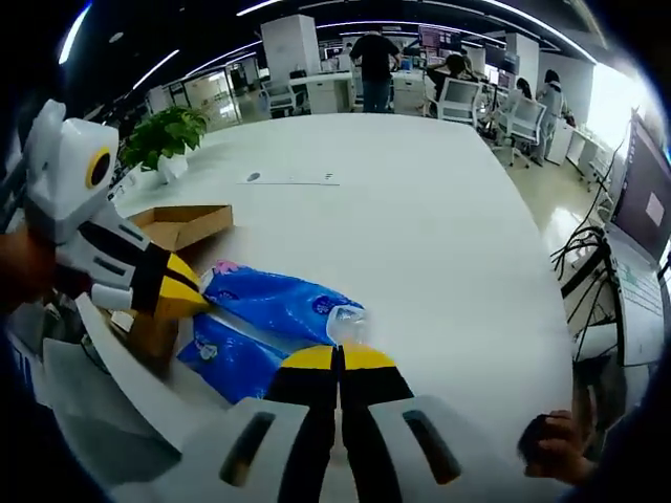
What's the distance to the pack near (275, 302) from the camera position?
A: 0.080 m
B: 0.226 m
C: 0.135 m
Answer: C
How far does the spot at pixel (297, 147) lie from the point of view of this shot?
A: 0.649 m
B: 0.296 m
Answer: A
Can you tell how much farther the camera is from the spot at pixel (278, 136) than from the spot at pixel (329, 174)?
A: 0.251 m
B: 2.179 m
C: 1.060 m
D: 0.516 m
Answer: A
Going by depth from the camera, is the spot at pixel (169, 352) the nearer one relative to the spot at pixel (517, 159)?
A: No
B: Yes
Answer: B
